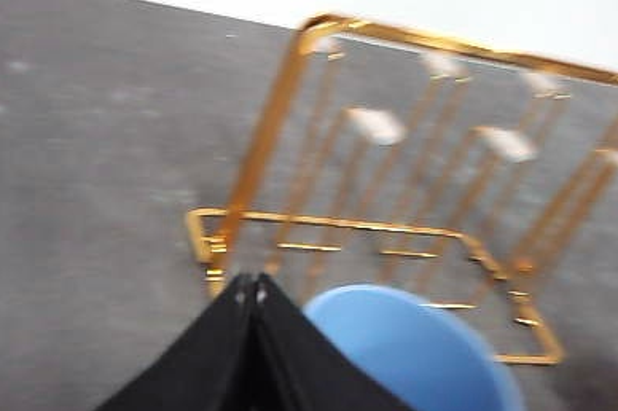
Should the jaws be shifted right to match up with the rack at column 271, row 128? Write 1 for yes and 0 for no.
1
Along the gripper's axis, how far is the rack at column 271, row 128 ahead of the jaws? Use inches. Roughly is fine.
10 in.
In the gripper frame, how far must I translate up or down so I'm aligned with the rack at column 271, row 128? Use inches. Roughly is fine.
2 in down.
